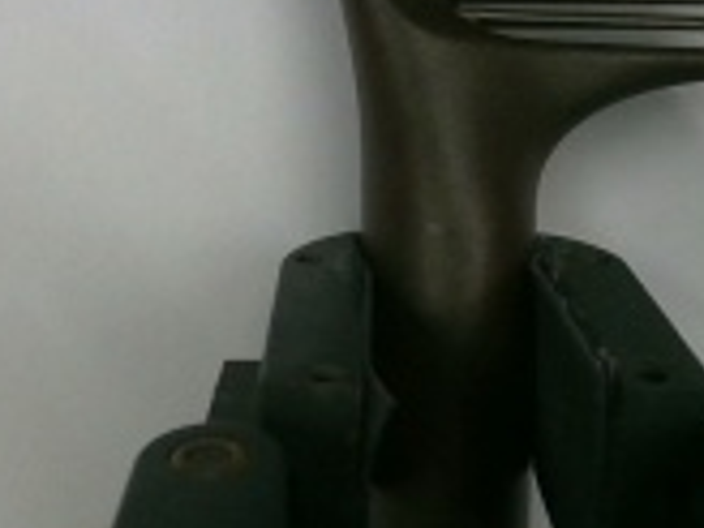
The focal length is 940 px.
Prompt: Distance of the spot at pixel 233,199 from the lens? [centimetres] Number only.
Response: 11.1

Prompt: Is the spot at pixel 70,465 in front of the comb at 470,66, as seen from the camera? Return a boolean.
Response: false

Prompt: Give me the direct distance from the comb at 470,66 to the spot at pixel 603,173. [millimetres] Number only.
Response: 38

